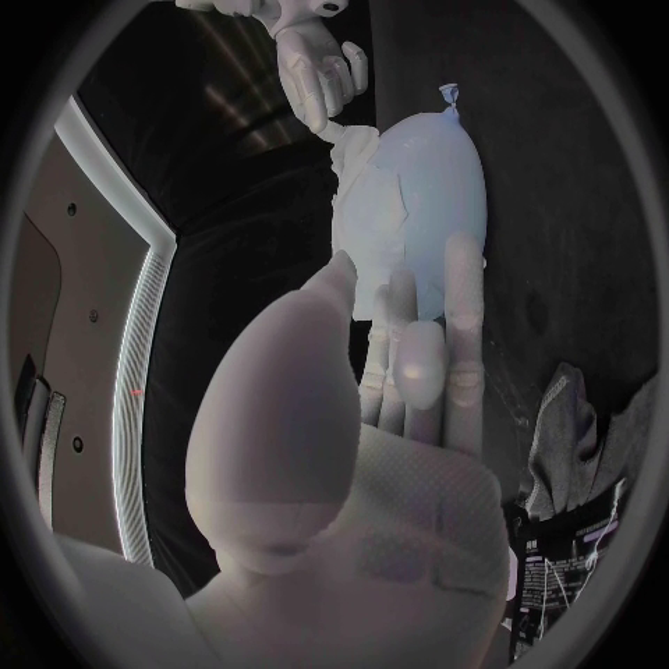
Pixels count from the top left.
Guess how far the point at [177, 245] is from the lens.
I'd say 116 centimeters.
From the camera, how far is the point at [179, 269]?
That's 109 centimeters.
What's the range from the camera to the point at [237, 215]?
About 104 centimeters from the camera.
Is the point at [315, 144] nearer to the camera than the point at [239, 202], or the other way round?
That's the point at [315, 144].
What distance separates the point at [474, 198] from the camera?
Close to 12 centimeters.
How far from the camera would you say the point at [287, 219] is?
Roughly 94 centimeters from the viewpoint.
